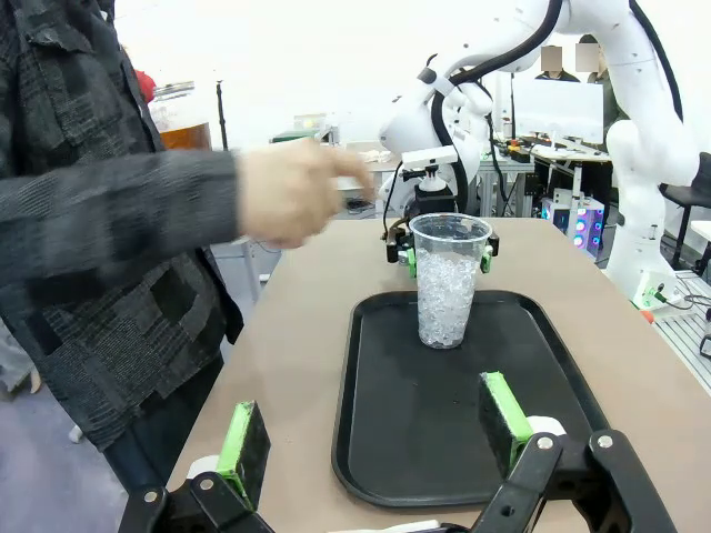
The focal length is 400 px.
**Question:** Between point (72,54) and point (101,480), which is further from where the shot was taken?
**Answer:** Point (101,480).

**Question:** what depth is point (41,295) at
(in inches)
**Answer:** 9.5 inches.

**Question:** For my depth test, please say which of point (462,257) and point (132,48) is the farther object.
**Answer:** Point (132,48).

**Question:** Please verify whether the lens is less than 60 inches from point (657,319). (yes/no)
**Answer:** Yes.

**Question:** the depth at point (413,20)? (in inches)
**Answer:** 115.9 inches.

